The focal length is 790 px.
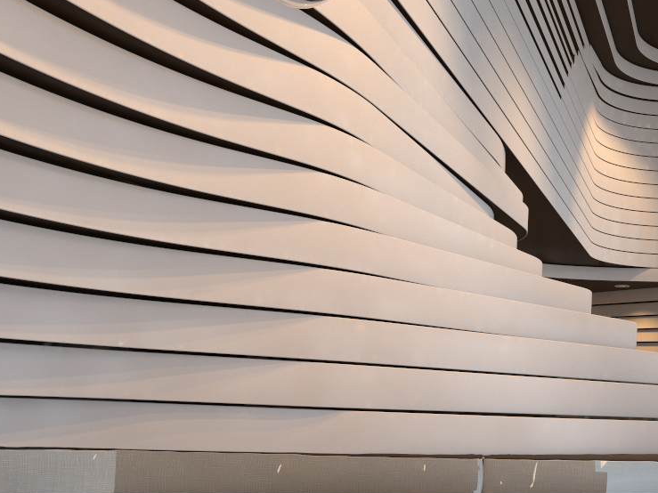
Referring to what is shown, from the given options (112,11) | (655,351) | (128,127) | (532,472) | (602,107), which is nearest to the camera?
(112,11)

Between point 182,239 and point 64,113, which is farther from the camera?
point 182,239

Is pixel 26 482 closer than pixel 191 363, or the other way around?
pixel 26 482

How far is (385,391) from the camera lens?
10.1ft

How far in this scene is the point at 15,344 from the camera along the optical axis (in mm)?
2555

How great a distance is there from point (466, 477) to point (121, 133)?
5.97 feet

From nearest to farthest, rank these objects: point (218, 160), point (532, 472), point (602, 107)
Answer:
point (218, 160), point (532, 472), point (602, 107)

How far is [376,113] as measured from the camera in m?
3.38

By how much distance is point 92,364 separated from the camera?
2692mm

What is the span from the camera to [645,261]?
33.1 feet

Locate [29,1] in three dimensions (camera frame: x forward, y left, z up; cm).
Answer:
(226, 81, 66)

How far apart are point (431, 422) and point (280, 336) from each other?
2.43 ft

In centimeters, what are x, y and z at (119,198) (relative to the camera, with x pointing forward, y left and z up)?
(260, 68, 15)

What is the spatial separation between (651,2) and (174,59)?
7989mm

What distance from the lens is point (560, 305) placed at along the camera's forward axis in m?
4.24

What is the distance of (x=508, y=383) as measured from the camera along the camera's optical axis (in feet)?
11.3

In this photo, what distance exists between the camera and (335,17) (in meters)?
3.10

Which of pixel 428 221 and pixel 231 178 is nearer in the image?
pixel 231 178

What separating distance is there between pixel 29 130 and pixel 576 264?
8.91 meters

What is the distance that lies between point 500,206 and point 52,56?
3.35 metres

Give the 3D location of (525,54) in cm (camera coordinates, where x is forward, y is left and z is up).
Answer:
(609, -147, 141)

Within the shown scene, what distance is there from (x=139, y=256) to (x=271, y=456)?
876 mm

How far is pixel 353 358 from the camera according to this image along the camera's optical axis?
3038 millimetres
